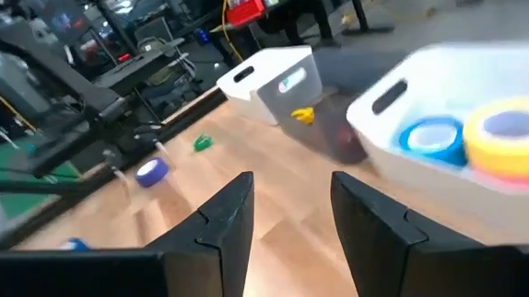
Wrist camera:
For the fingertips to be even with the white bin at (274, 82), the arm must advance 38.4 centimeters.
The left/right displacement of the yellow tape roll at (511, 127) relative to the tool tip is 17.1 centimeters right.
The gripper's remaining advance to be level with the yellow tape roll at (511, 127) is 10.9 centimeters.
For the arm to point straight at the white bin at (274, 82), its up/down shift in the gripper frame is 3.8 centimeters down.
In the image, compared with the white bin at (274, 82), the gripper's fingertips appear lower.
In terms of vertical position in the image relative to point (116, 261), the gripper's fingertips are further up.
